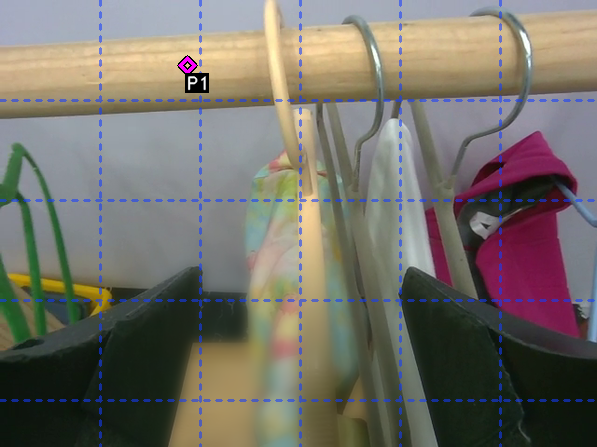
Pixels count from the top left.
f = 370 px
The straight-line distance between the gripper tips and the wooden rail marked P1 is 4 in.
